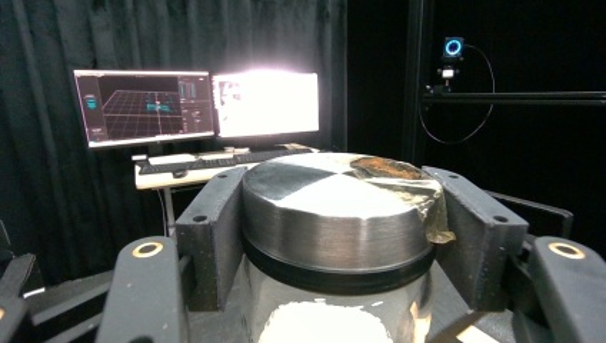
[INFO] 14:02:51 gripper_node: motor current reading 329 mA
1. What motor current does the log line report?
329 mA
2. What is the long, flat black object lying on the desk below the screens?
A keyboard
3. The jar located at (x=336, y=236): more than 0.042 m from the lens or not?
yes
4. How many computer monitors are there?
There are two monitors.
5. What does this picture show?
A dark gripper holds a clear container with a round metal lid, with a desk and lit screens in front of dark curtains behind it.
